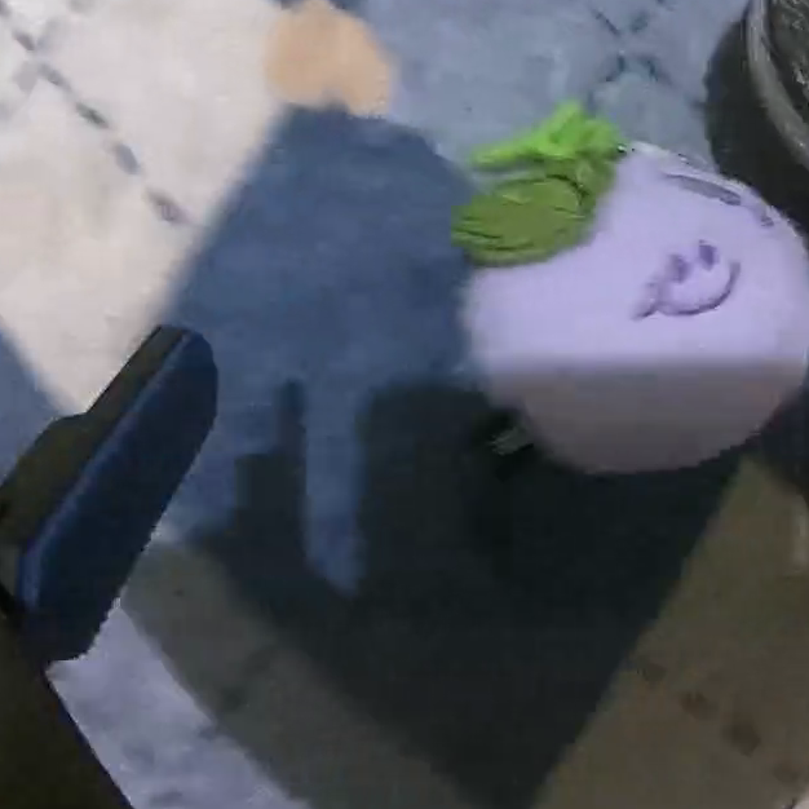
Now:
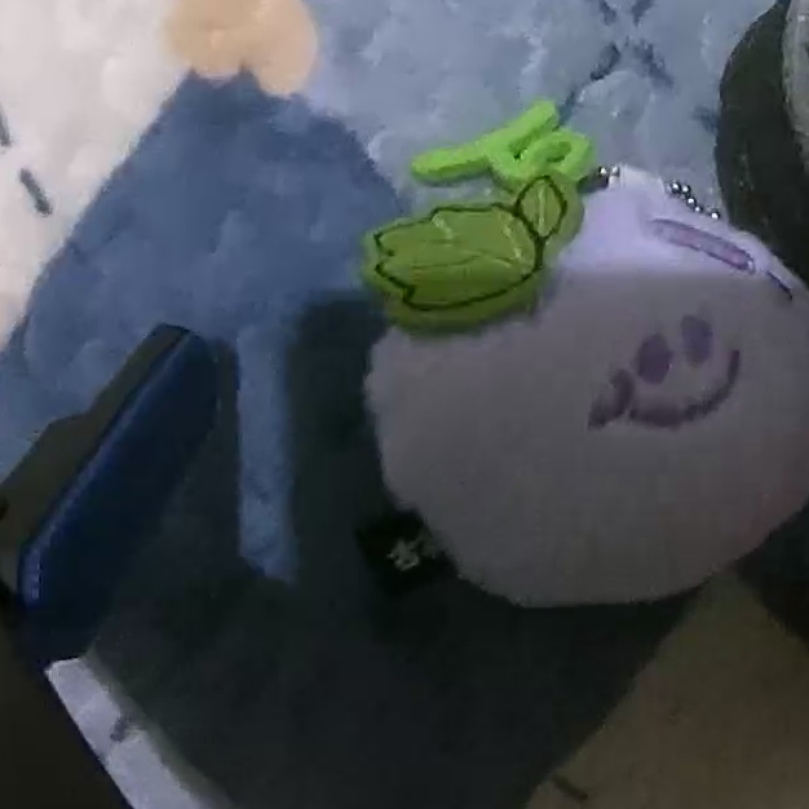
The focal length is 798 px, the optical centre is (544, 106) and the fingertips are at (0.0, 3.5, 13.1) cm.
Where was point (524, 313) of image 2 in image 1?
[577, 246]
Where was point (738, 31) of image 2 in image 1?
[716, 36]
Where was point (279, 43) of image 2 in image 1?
[359, 75]
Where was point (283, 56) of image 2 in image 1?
[363, 85]
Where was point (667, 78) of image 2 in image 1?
[665, 76]
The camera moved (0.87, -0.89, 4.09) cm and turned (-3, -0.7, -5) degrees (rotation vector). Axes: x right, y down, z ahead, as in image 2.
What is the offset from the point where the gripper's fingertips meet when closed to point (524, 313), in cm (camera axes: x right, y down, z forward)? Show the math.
Match in image 1: (577, 246)
Lens distortion: small
Without the rotation = (577, 246) rotated by (3, 0.7, 5) degrees = (576, 206)
Disparity in y = 206 − 313 = -107 px
Pixels from centre = 206 − 106 = 100 px
Depth = (focal length × move down − pixels from centre × move ahead) / disparity = (798 × (-0.89) − 100 × 4.09) / (-107) = (-710.22 − 409) / (-107) = -1119.22 / (-107) = 10.5 cm
Right of the camera = (x − centre x) × depth / focal length = (524 − 544) × 10.5 / 798 = -0.3 cm
Down from the camera = (y − centre y) × depth / focal length = (313 − 106) × 10.5 / 798 = 2.7 cm
Offset = (right, down, depth) − fingertips = (-0.3, 2.7, 10.5) − (0.0, 3.5, 13.1) = (-0.3, -0.8, -2.6) cm
Is that point where the fingertips would close? maybe
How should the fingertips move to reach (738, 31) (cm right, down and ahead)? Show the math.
Match in image 1: (716, 36)
Lens distortion: small
Without the rotation = (716, 36) rotated by (3, 0.7, 5) degrees = (735, 9)
Disparity in y = 9 − 31 = -22 px
Pixels from centre = 9 − 106 = -97 px
Depth = (focal length × move down − pixels from centre × move ahead) / disparity = (798 × (-0.89) − (-97) × 4.09) / (-22) = (-710.22 − (-396.73)) / (-22) = -313.49 / (-22) = 14.2 cm
Right of the camera = (x − centre x) × depth / focal length = (738 − 544) × 14.2 / 798 = 3.5 cm
Down from the camera = (y − centre y) × depth / focal length = (31 − 106) × 14.2 / 798 = -1.3 cm
Offset = (right, down, depth) − fingertips = (3.5, -1.3, 14.2) − (0.0, 3.5, 13.1) = (3.5, -4.8, 1.1) cm
Is that point where the fingertips would close? no
